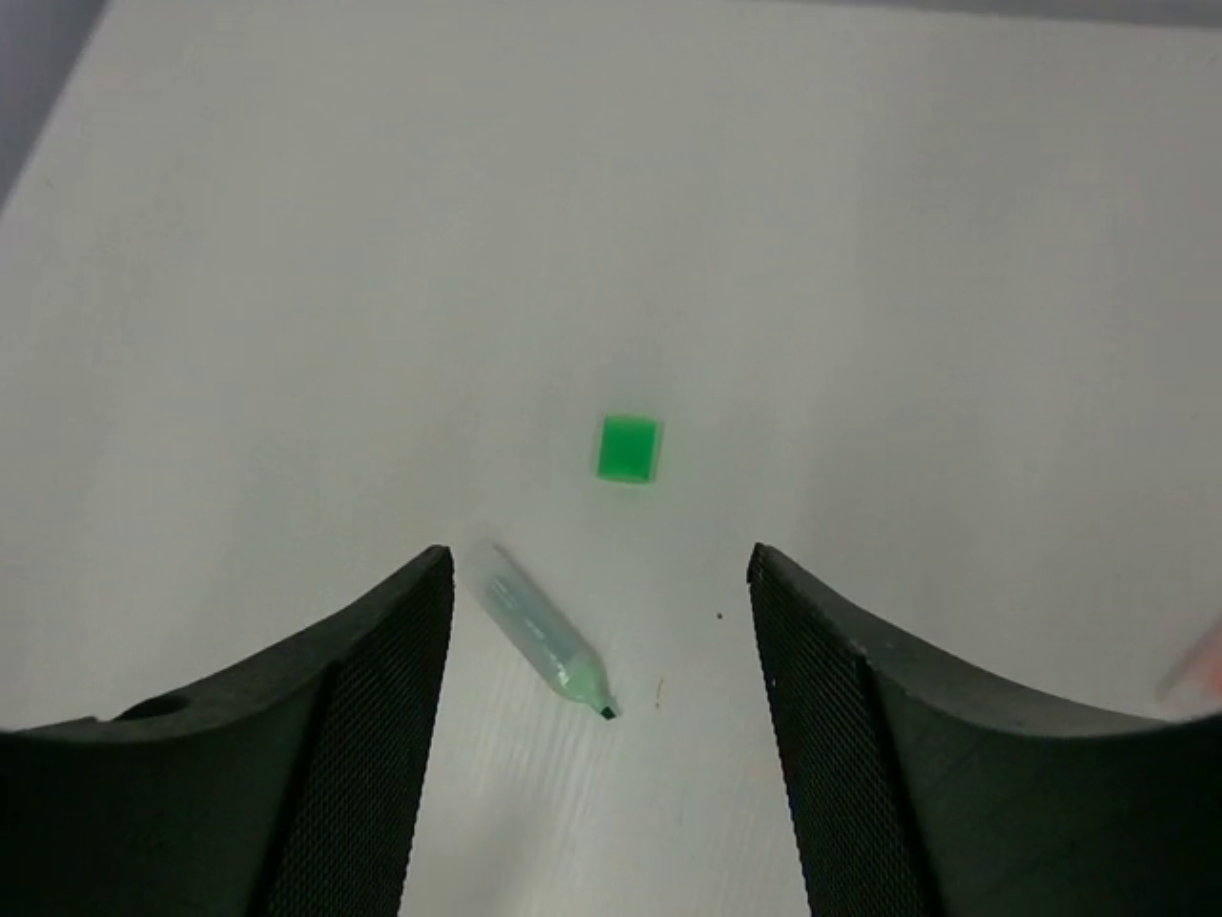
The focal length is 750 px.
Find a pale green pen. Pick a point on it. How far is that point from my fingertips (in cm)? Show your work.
Where the fingertips would meet: at (597, 565), depth ≈ 14.9 cm
Pale green pen: at (516, 602), depth ≈ 35.7 cm
Forward = object depth - fingertip depth = 35.7 - 14.9 = 20.8 cm
Right of the fingertips ≈ -4.1 cm
Down from the fingertips ≈ 4.7 cm
Straight-line distance = sqrt(forward^2 + right^2 + down^2) = sqrt(20.8^2 + (-4.1)^2 + 4.7^2) = 21.7 cm
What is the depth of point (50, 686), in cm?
40.2
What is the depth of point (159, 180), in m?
0.487
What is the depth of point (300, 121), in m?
0.480
